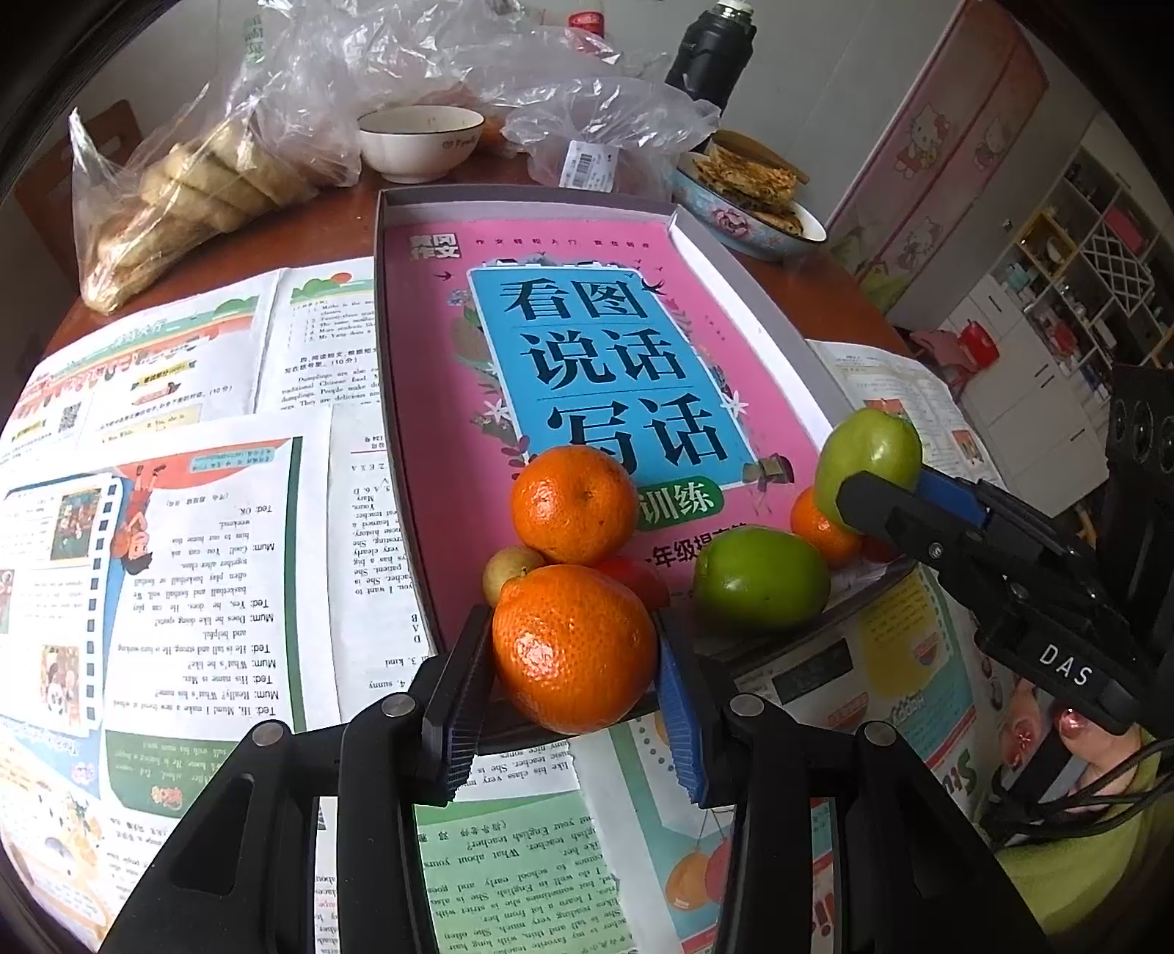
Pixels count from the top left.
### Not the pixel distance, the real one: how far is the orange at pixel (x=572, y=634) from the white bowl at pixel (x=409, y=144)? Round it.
Looks like 14 in.

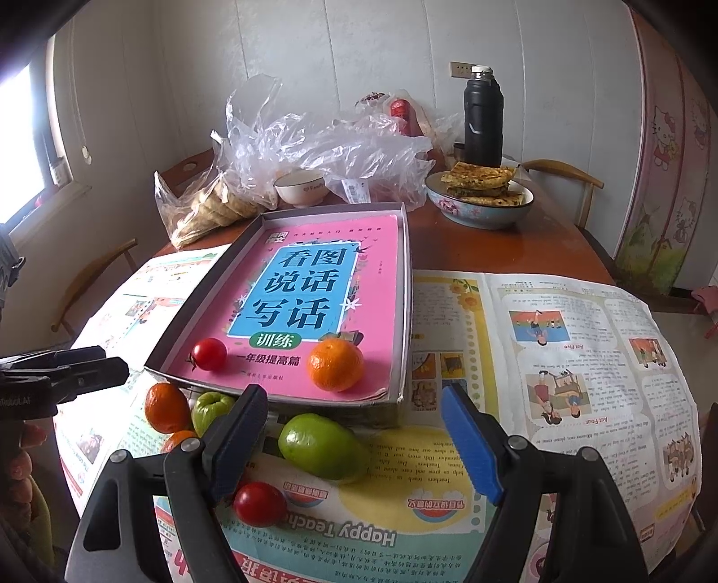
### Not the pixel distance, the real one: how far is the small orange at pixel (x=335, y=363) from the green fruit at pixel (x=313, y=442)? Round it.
Looks like 2 in.

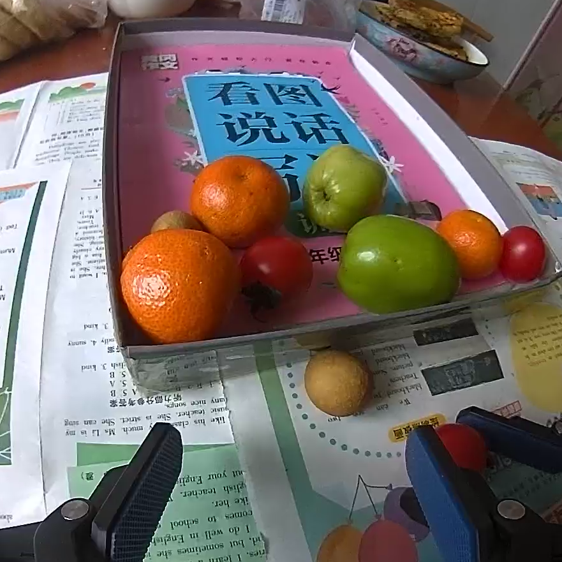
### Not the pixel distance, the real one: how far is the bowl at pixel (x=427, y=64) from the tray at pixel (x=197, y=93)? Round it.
Looks like 11 in.

